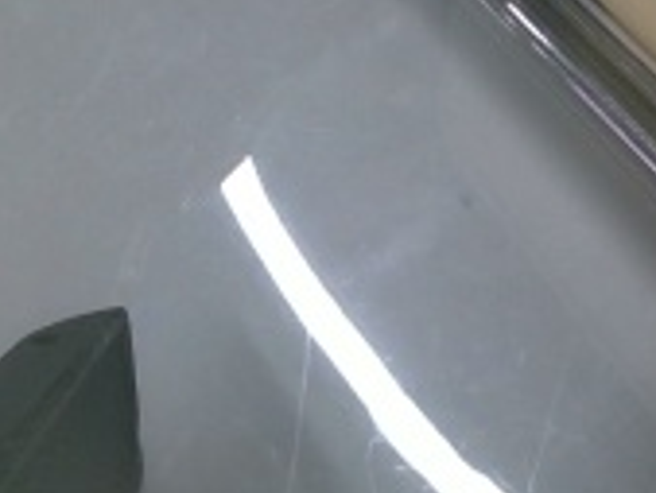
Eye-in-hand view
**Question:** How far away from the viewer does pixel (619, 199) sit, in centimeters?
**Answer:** I'd say 12.6 centimeters.

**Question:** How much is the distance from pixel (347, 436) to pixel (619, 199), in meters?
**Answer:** 0.055 meters

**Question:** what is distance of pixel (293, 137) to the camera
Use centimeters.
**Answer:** The camera is 13.7 centimeters from pixel (293, 137).

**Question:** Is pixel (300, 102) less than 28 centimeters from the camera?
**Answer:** yes

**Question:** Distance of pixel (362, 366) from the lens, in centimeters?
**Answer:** Around 11.4 centimeters.

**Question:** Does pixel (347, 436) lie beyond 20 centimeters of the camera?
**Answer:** no

